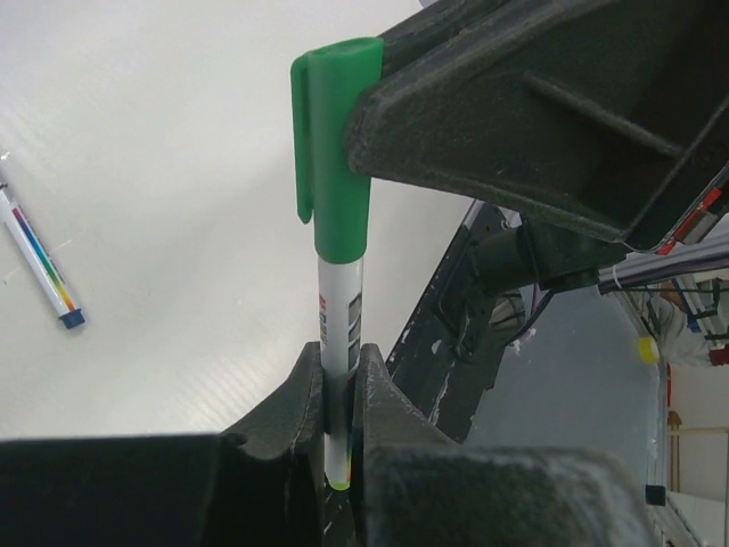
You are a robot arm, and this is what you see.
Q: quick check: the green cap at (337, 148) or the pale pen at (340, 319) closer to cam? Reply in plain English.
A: Of the green cap at (337, 148) and the pale pen at (340, 319), nearest the camera position is the green cap.
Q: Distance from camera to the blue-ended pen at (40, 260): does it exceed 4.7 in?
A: Yes.
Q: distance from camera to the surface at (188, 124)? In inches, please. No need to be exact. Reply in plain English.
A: From where the picture was taken, the surface at (188, 124) is about 12 in away.
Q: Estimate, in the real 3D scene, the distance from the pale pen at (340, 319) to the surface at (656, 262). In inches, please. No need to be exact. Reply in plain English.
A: The 3D distance between the pale pen at (340, 319) and the surface at (656, 262) comes to 28 in.
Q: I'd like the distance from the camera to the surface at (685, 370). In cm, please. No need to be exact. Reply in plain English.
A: From where the picture was taken, the surface at (685, 370) is about 246 cm away.
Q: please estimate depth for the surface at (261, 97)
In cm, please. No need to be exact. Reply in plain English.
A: The surface at (261, 97) appears at a camera distance of 35 cm.
